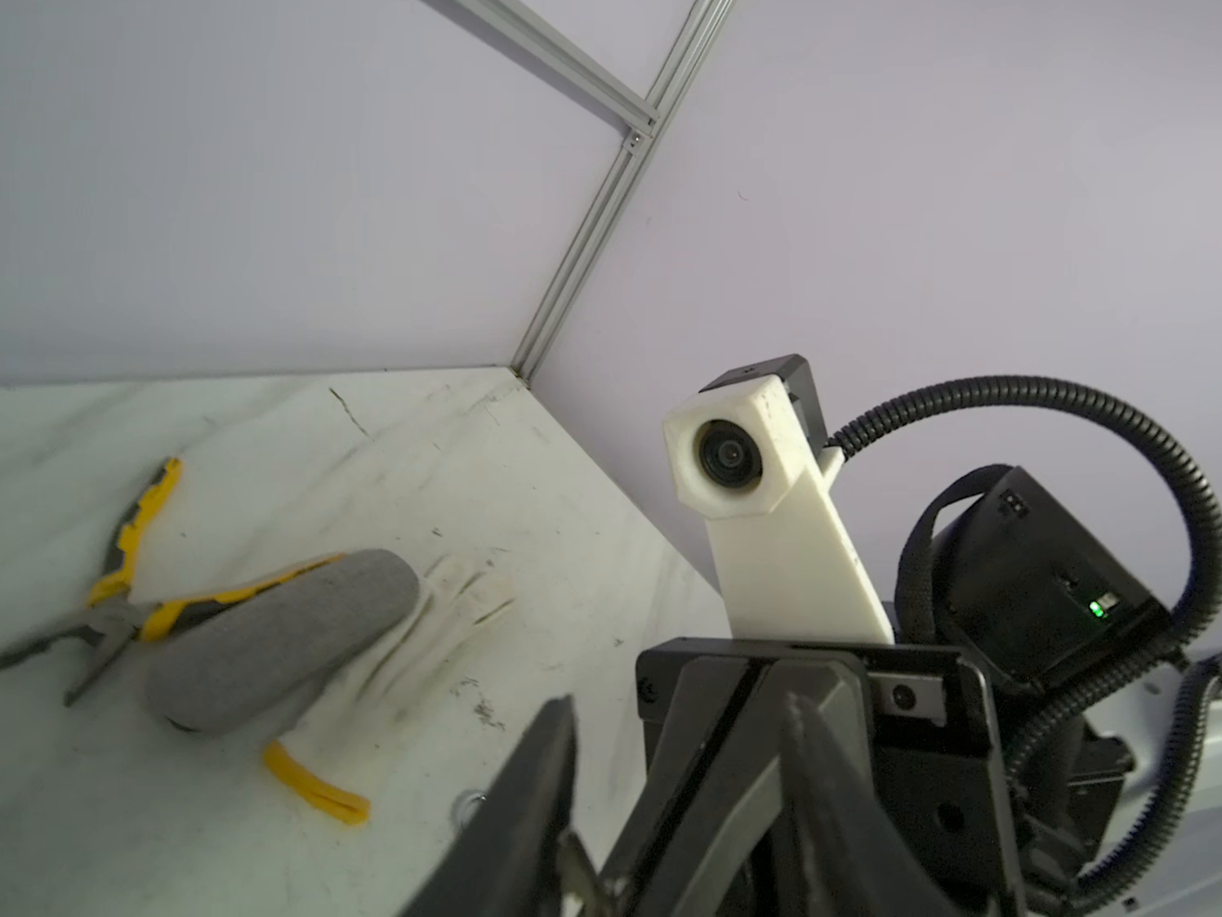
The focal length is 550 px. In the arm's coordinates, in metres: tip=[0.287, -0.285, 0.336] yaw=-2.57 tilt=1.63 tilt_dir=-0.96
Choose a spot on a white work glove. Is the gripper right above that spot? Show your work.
White work glove: pixel (336, 755)
Going straight down, the gripper lands: below the picture
Gap right in the picture ≈ -0.057 m
Gap up in the picture ≈ 0.171 m
Picture right, in the arm's axes = (cos(yaw), sin(yaw)) = (cos(-2.57), sin(-2.57)) = (-0.841, -0.541)
Picture up, in the arm's axes = (-sin(yaw), cos(yaw)) = (0.541, -0.841)
Move = gap right · picture right + gap up · picture up = -0.057 · (-0.841, -0.541) + 0.171 · (0.541, -0.841) = (0.140, -0.113) m
Goal = tip + move = (0.287, -0.285) + (0.140, -0.113) = (0.427, -0.398) m
Distance to move = √(0.140² + (-0.113)²) = 0.180 m
Lined up (within 0.02 m)? 0.180 ≥ 0.02, so no
